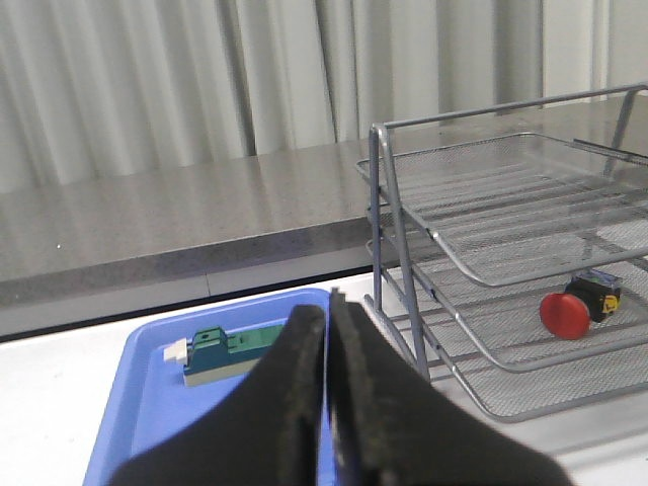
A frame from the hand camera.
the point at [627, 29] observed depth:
4.3 feet
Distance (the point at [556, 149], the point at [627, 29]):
3.1 feet
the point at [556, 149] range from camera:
2.1 feet
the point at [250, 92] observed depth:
4.0 feet
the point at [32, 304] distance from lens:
2.3 feet
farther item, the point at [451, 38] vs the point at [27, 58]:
the point at [451, 38]
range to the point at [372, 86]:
4.2 feet
